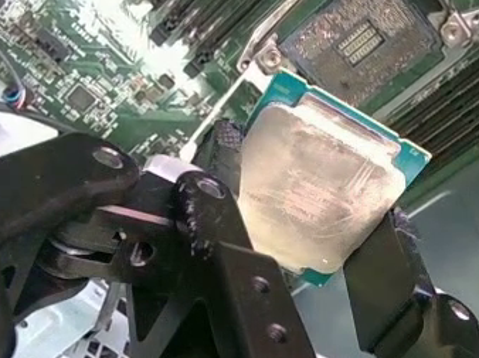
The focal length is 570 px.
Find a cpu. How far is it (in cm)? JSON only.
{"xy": [320, 188], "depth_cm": 14.4}
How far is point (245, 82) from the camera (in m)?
0.277
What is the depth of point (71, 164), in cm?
9.7
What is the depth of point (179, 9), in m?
0.252
